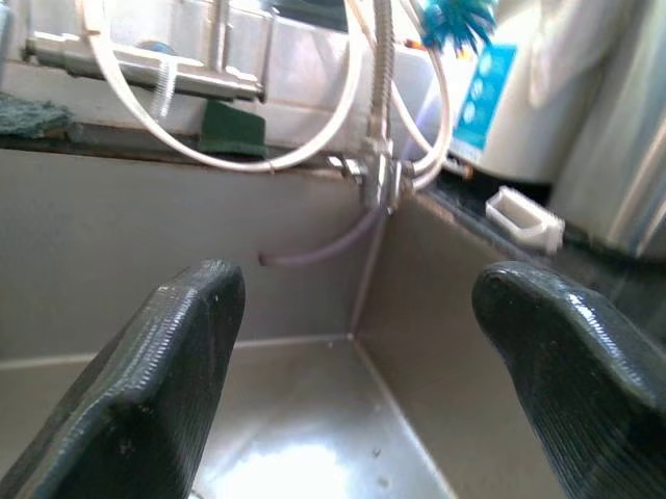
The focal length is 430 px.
<question>Give me the depth of the spot at (555, 299). (in centimetres)</question>
<answer>7.4 cm</answer>
<question>Checking: how far is the spot at (82, 18) from my camera right now (centimetres)?</question>
<answer>30.0 cm</answer>
<question>Which has the lower depth value, the spot at (231, 458) or the spot at (408, 232)?</question>
<answer>The spot at (231, 458)</answer>
<question>Which sits closer to the camera, the spot at (309, 37) or the spot at (178, 148), in this frame?</question>
<answer>The spot at (178, 148)</answer>
